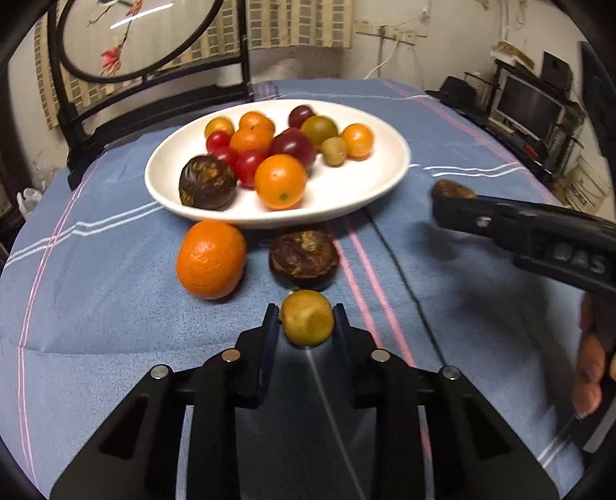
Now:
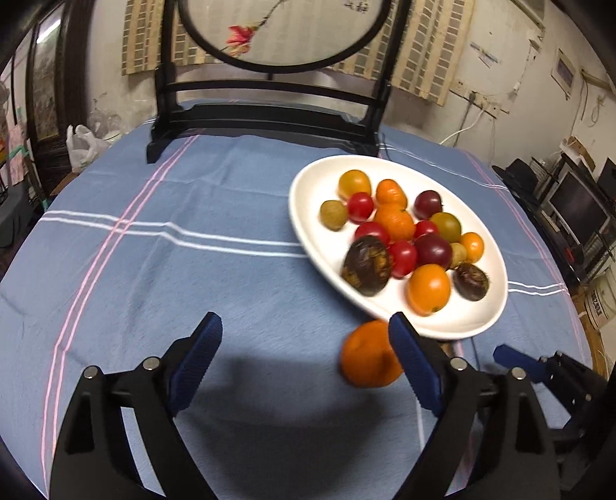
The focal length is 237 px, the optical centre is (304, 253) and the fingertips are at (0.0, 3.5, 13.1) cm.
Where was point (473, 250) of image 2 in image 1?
[356, 139]
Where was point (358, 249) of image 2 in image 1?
[184, 170]
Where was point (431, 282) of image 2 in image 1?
[272, 171]
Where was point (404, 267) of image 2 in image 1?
[251, 173]
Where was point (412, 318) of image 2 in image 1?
[263, 215]
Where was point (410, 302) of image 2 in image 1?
[262, 202]
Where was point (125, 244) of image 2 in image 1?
[53, 252]
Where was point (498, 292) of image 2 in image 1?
[395, 168]
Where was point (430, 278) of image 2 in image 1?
[270, 168]
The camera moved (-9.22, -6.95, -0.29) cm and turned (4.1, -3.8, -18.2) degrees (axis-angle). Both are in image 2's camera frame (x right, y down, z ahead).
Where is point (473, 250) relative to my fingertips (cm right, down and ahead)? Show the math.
Match in image 1: (356, 139)
Lens distortion: too large to triangulate
Estimated depth: about 21.1 cm
Right of the camera: about 18.5 cm
Down from the camera: about -0.3 cm
From the fingertips = (right, down, depth) - fingertips = (18.5, -0.3, 21.1) - (0.0, 3.5, 13.1) = (18.5, -3.8, 8.0) cm
Between the fingers? no
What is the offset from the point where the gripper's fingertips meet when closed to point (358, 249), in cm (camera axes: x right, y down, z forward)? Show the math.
Match in image 1: (184, 170)
Lens distortion: too large to triangulate
Estimated depth: about 16.1 cm
Right of the camera = (x - centre x) * depth / focal length = (358 - 304) * 16.1 / 237 = 3.7 cm
Down from the camera = (y - centre y) * depth / focal length = (249 - 253) * 16.1 / 237 = -0.3 cm
From the fingertips = (right, down, depth) - fingertips = (3.7, -0.3, 16.1) - (0.0, 3.5, 13.1) = (3.7, -3.8, 3.0) cm
Between the fingers? no
